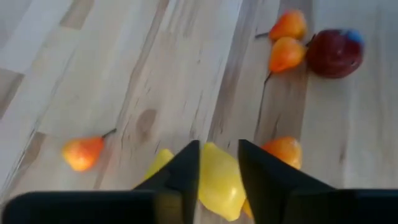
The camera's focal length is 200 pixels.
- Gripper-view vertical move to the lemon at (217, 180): down
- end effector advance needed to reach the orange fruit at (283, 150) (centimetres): 5
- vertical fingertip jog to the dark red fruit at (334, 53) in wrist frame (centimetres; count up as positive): 4
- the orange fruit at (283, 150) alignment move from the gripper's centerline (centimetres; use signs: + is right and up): [6, -4]
